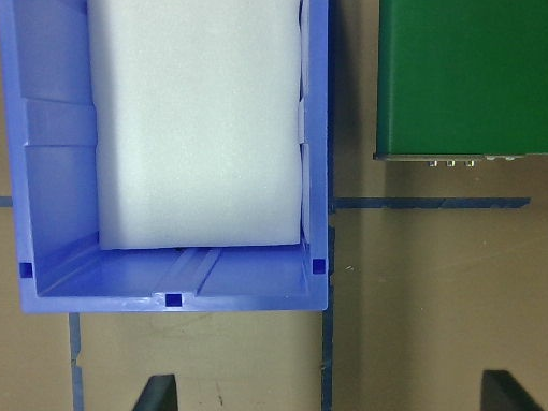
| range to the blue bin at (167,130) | 42.2 cm |
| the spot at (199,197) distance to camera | 43.0 cm |
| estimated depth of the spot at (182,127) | 42.2 cm |
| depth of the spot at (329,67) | 43.7 cm |
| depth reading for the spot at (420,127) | 37.4 cm |
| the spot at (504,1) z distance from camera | 35.8 cm |
